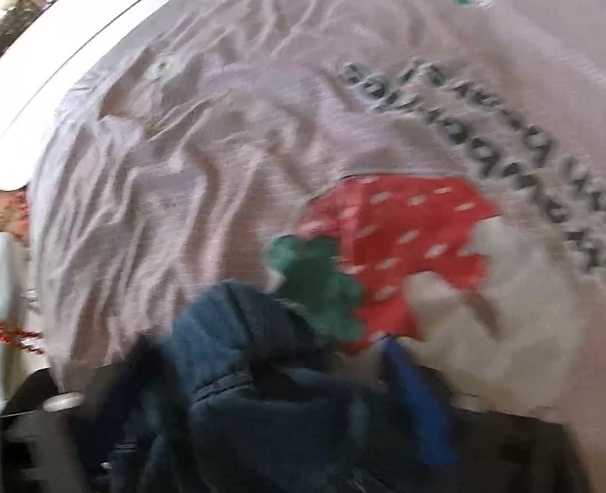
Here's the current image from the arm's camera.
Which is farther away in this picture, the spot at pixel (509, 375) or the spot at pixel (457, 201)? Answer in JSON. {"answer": "spot at pixel (457, 201)"}
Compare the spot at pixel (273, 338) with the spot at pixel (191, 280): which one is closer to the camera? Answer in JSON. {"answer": "spot at pixel (273, 338)"}
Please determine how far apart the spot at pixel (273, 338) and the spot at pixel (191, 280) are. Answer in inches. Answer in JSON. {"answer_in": 2.8}
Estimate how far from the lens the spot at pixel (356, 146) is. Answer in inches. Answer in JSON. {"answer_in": 6.5}
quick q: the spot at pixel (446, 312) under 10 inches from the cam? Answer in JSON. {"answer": true}
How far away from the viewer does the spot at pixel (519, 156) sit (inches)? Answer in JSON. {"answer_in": 5.4}
